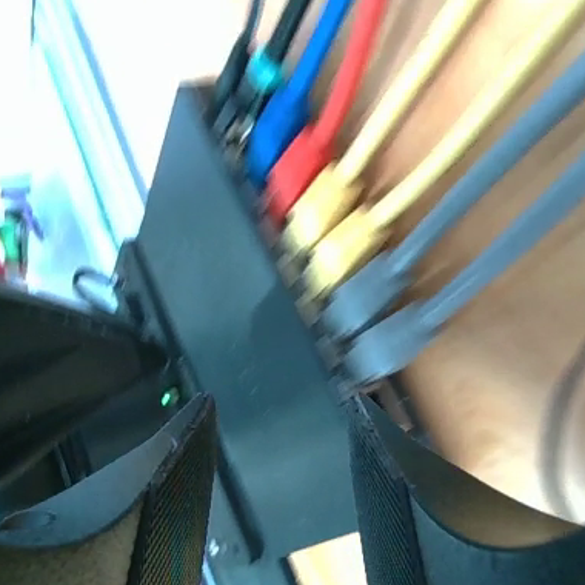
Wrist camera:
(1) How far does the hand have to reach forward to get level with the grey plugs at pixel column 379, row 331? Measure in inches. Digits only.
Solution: 0.8
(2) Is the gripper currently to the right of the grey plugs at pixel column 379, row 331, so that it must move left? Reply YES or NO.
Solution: NO
